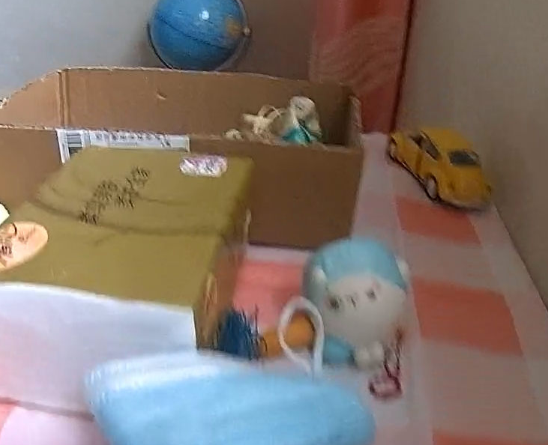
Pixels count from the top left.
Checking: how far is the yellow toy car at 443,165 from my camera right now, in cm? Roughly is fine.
40cm
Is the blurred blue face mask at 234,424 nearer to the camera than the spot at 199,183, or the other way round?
the blurred blue face mask at 234,424
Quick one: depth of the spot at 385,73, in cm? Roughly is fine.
89cm
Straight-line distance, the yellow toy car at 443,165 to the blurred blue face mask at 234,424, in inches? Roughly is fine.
12in
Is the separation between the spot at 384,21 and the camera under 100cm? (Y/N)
Y
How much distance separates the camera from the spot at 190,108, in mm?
417mm
